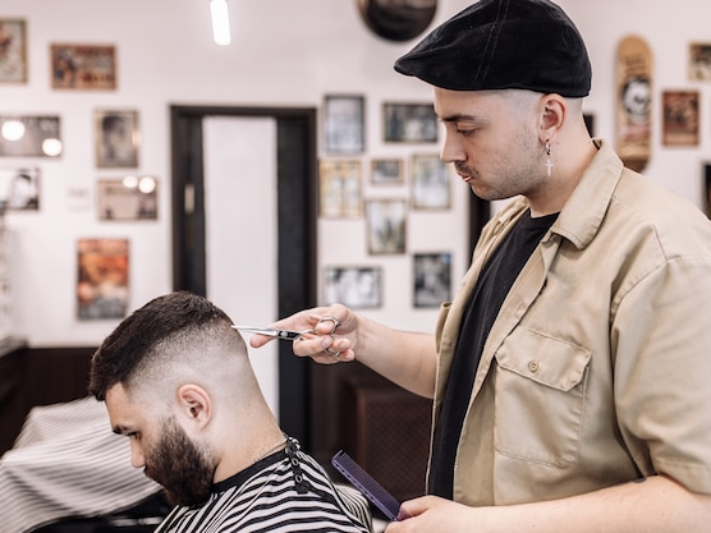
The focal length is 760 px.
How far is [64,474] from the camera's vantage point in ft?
7.46

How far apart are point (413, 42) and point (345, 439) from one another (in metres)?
2.25

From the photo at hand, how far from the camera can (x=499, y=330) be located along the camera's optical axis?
1.25 meters

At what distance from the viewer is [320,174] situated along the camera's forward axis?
423 centimetres

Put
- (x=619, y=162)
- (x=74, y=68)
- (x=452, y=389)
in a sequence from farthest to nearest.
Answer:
(x=74, y=68), (x=452, y=389), (x=619, y=162)

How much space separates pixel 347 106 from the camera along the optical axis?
422cm

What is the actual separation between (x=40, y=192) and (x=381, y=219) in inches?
72.9

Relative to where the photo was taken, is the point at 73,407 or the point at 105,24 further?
the point at 105,24

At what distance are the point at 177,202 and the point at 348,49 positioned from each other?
4.17 feet

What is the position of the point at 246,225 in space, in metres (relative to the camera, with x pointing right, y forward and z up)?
(-0.61, 4.26, 0.23)

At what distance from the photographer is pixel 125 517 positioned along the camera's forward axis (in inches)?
92.6

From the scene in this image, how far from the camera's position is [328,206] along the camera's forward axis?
4.24 metres

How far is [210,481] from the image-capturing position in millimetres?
1383

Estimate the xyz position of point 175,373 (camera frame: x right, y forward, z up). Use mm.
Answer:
(-318, 1339, -190)

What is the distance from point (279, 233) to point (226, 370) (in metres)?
2.94

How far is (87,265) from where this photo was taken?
4093 mm

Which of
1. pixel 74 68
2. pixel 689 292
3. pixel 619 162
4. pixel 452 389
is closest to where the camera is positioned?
pixel 689 292

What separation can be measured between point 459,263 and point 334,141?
3.28 ft

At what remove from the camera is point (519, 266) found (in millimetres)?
1354

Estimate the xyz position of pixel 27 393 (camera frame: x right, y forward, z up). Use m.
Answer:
(-1.76, 4.07, -0.68)

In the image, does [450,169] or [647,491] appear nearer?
[647,491]

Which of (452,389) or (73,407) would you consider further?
(73,407)

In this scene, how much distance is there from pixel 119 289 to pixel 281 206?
39.4 inches
